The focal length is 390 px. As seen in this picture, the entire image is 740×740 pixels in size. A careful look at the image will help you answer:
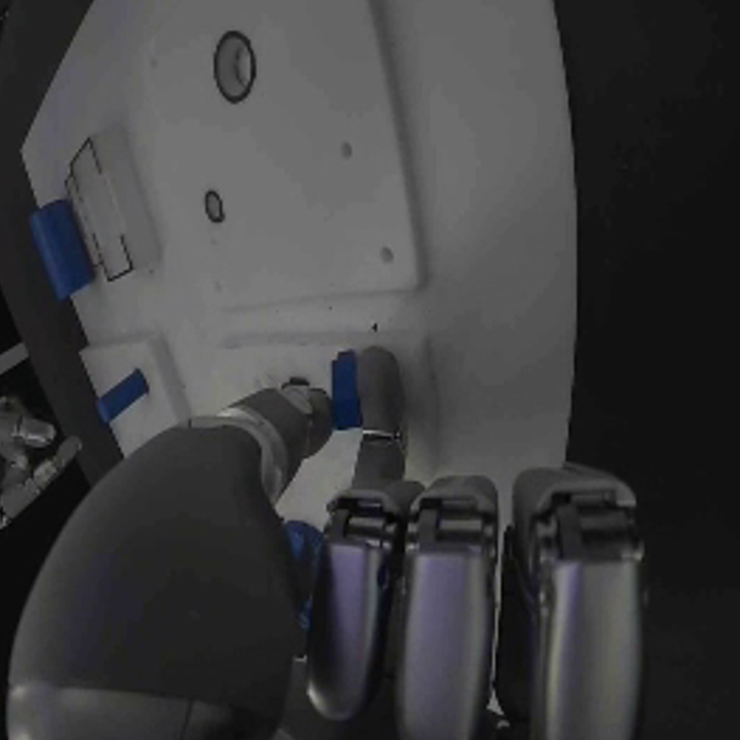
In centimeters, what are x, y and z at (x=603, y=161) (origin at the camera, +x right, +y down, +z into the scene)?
(6.9, -5.0, 9.9)

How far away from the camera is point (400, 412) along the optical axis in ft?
0.458

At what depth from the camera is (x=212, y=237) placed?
0.539 feet

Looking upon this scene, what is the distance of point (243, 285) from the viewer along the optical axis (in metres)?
0.167

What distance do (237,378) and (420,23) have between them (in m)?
0.155

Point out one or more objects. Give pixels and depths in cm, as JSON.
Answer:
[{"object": "small blue peg", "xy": [344, 386], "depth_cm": 14.3}]

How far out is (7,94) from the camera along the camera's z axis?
0.229 m

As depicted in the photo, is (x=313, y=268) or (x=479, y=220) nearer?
(x=479, y=220)

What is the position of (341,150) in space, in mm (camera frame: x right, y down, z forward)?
(-7, -58, 120)

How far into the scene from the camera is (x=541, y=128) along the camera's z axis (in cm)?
9.9

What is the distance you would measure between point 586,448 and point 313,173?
12.4 centimetres

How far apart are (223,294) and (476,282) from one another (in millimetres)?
116

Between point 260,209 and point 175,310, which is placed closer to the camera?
point 260,209

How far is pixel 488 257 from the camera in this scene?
0.397ft

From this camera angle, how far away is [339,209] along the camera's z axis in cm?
13.0

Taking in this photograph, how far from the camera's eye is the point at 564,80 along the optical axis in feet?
0.299

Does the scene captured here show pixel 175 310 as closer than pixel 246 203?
No

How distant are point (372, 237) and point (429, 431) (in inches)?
2.43
